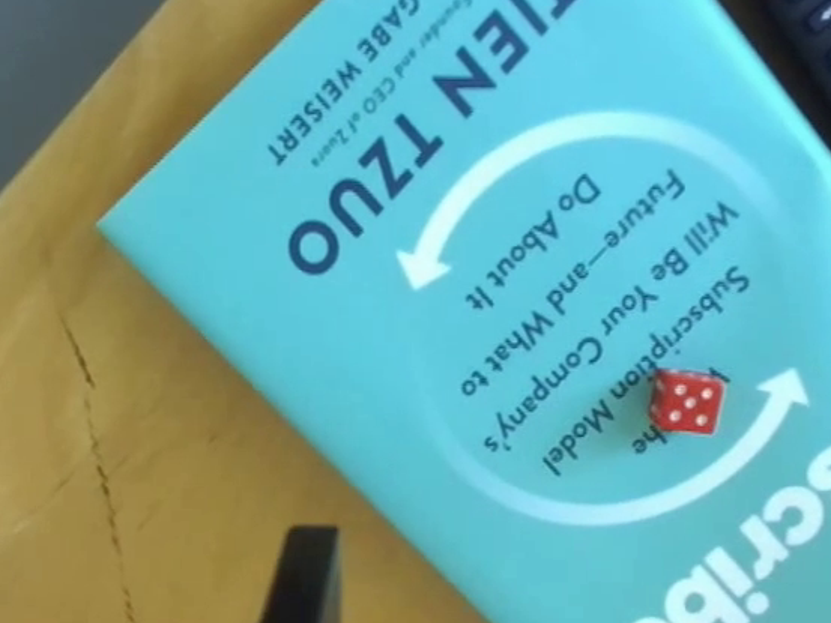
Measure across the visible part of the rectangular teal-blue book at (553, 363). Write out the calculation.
Real size ~ 15.8 cm
Endpoints: (392, 523), (803, 118)
Size in pixels = sqrt((803 - 392)**2 + (523 - 118)**2) = 577 px
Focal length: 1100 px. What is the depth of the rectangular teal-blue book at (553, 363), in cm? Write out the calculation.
Distance from the camera = focal length * real size / size in pixels = 1100 * 15.8 / 577 = 30.1 cm
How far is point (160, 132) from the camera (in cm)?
30.9
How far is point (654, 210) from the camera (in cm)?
29.9
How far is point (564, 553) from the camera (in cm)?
32.3
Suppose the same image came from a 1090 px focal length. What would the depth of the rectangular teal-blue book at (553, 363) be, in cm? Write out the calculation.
Distance from the camera = focal length * real size / size in pixels = 1090 * 15.8 / 577 = 29.8 cm
